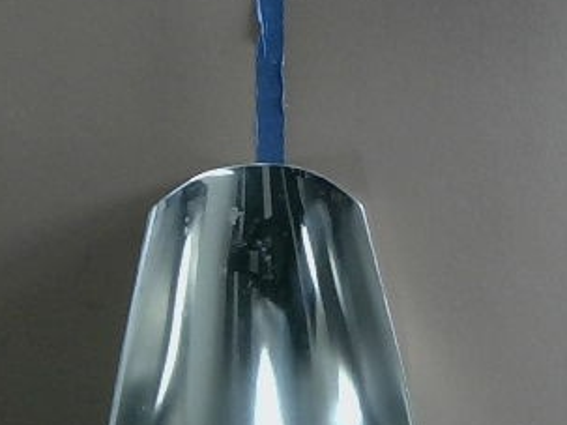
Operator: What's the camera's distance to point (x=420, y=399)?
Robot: 313 millimetres
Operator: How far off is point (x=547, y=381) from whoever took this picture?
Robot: 309 millimetres
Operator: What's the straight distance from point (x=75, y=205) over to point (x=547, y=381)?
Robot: 178 millimetres
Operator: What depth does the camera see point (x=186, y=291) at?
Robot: 291 millimetres
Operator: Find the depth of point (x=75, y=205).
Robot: 312 millimetres
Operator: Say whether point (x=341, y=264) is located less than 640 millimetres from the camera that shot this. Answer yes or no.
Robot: yes
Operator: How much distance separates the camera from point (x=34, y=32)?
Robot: 306 millimetres
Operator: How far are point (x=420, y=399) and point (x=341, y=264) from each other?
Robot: 60 millimetres
